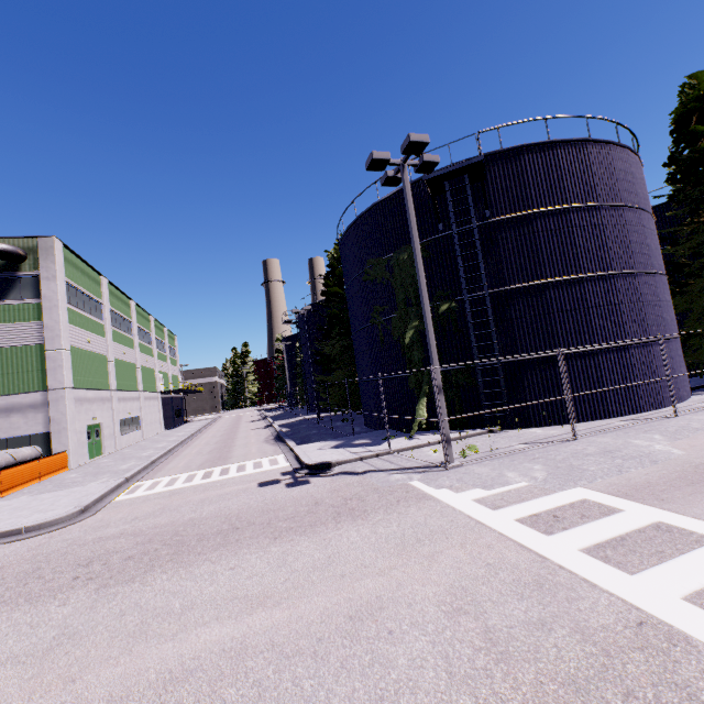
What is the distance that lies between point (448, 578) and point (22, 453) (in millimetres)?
24510

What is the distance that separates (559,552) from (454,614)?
7.33 ft

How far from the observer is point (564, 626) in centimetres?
406

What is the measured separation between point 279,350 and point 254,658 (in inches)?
2723

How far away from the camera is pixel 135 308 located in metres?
40.0

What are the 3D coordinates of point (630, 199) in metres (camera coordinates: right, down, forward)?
(12.90, -7.05, 16.28)

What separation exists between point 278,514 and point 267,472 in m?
5.22

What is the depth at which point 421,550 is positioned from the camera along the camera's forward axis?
6238mm

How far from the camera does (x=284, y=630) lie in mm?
4656

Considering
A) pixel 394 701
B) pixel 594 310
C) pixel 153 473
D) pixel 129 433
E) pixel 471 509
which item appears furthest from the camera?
pixel 129 433

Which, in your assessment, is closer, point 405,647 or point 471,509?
point 405,647

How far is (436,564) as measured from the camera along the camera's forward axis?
572 centimetres

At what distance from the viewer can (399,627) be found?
4.42 m

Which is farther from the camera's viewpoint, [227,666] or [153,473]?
[153,473]

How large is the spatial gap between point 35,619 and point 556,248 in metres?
19.0

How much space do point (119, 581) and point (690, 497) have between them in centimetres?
1106

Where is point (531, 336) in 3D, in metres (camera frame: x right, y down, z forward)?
(7.67, -0.68, 15.01)

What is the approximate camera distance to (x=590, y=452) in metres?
10.2

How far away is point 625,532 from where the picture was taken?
588 centimetres

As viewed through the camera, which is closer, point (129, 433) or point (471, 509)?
point (471, 509)

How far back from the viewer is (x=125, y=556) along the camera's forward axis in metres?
7.82

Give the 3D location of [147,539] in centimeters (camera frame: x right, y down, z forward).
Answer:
(-500, 460, 862)

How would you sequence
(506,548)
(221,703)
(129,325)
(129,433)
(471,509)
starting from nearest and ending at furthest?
(221,703) < (506,548) < (471,509) < (129,433) < (129,325)
